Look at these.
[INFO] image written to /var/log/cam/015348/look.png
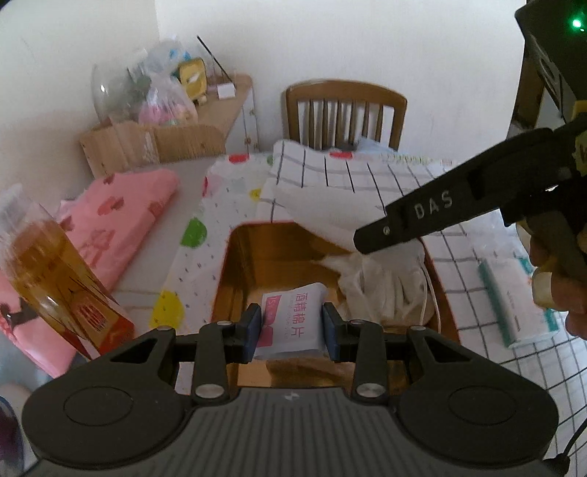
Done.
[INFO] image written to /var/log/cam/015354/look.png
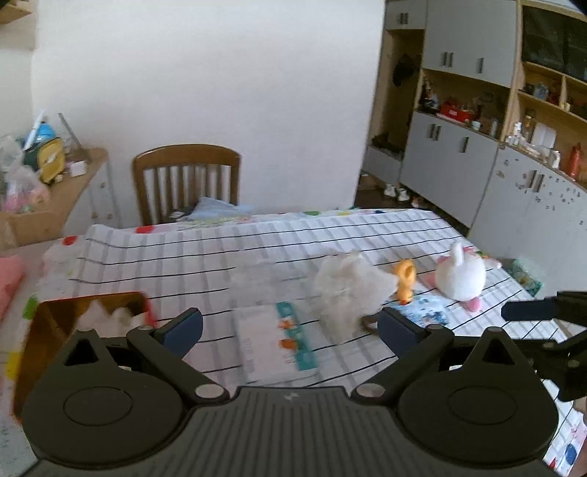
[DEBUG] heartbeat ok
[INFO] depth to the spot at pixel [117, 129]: 90 cm
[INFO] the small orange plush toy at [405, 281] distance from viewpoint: 46 cm
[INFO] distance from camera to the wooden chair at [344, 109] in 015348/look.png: 98 cm
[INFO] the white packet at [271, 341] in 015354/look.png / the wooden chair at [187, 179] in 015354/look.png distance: 97 cm
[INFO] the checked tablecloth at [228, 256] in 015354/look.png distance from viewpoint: 49 cm
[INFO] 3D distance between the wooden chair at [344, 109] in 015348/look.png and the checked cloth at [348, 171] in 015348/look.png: 69 cm
